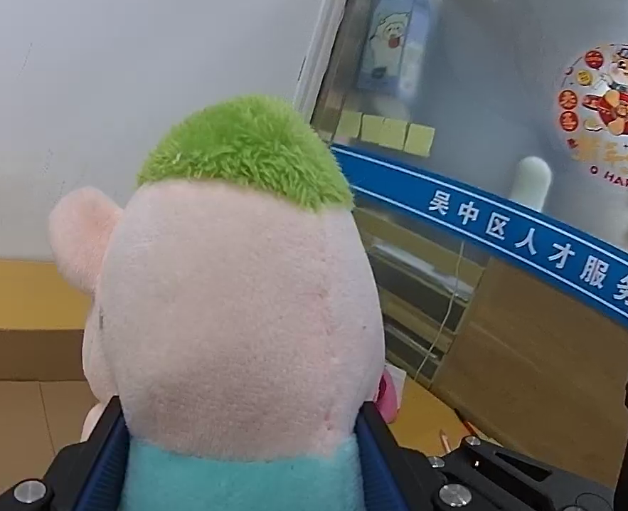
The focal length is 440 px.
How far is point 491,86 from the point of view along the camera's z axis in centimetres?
87.7

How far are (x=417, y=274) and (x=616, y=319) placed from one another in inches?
18.57

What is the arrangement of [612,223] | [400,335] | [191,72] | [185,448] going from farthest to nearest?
1. [400,335]
2. [191,72]
3. [612,223]
4. [185,448]

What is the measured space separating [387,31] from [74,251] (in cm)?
118.5

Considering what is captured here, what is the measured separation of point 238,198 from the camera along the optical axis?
0.337ft

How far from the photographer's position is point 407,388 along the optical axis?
0.882 meters

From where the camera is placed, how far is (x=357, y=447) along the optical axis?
0.320ft

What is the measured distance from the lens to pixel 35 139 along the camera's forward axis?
28.65 inches

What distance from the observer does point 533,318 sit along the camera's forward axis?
0.787 meters

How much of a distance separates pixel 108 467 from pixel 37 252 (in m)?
0.920

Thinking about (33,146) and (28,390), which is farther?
(33,146)

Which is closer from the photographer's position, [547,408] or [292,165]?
[292,165]

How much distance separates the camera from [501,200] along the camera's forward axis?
853 mm

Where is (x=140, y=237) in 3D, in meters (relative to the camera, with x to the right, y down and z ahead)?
(-0.041, -0.005, 0.098)

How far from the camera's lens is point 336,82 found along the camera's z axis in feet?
3.792

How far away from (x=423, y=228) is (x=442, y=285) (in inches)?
5.42

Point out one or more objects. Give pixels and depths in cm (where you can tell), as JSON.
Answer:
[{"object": "plush doll", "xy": [239, 367], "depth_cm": 9.1}, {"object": "glass partition", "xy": [558, 118]}]

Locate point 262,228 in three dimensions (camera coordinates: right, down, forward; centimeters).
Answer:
(-1.2, -0.6, 10.1)
